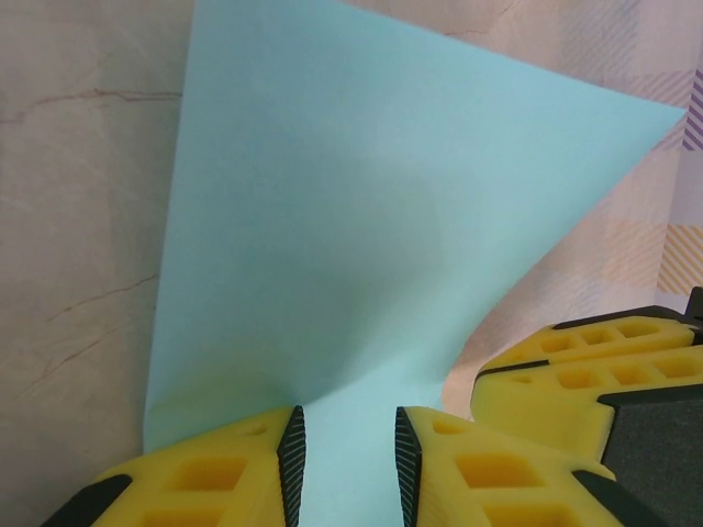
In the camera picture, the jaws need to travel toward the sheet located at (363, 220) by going up.
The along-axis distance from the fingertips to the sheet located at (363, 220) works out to two centimetres.
